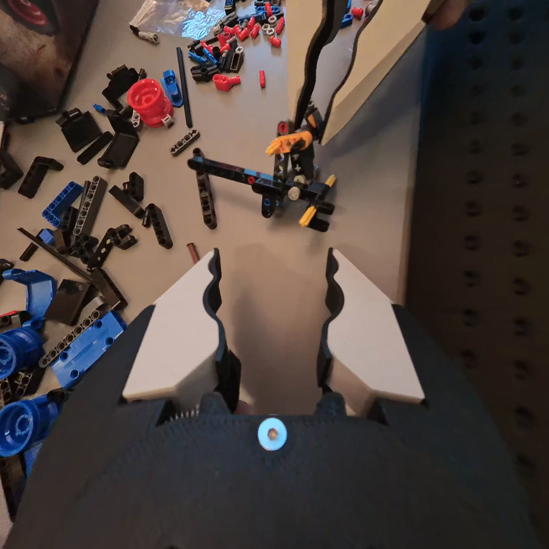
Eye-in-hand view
The spot at pixel 206,349 is how far from the red wheel hub located at 148,101?
a: 426 millimetres b: 129 millimetres c: 234 millimetres
c
Can you tell if the short brown axle located at 192,252 is closer to the camera than the red wheel hub located at 148,101?
a: No b: Yes
b
Say the depth of the spot at pixel 481,272.
a: 128 millimetres b: 208 millimetres
a
Please report how much more distance separates the camera from the grey tabletop located at 243,124 than from the orange connector located at 289,142.
a: 133 millimetres b: 69 millimetres
b
What is the direct line distance between the orange connector located at 289,142 and the short brown axle located at 192,252?
a: 100 millimetres b: 56 millimetres
a
Give the 3D distance separating the long black axle located at 184,89 and the grey tabletop located at 243,124.
a: 324 millimetres b: 70 millimetres c: 151 millimetres
b
camera to the long black axle located at 184,89 distance pls
a: 734 millimetres b: 1370 millimetres c: 394 millimetres d: 211 millimetres
d
